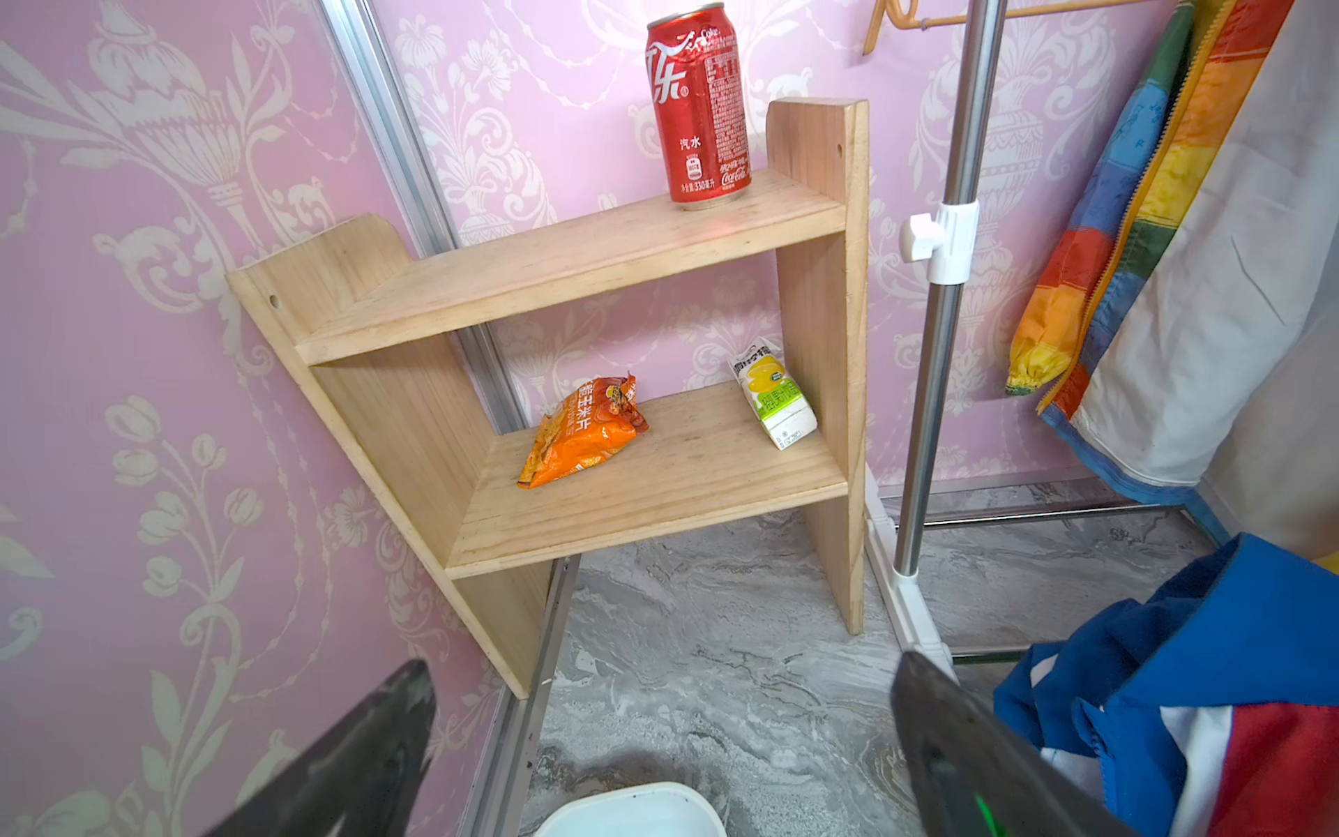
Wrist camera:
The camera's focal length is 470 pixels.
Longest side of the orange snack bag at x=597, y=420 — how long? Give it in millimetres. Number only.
143
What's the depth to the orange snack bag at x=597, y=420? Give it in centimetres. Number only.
46.9
